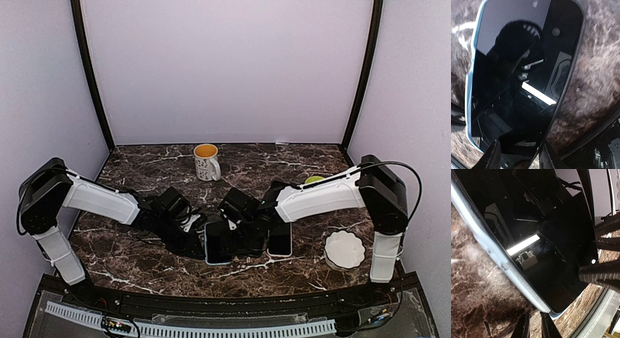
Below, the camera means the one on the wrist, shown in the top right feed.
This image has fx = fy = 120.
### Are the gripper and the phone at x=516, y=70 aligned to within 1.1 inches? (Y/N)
N.

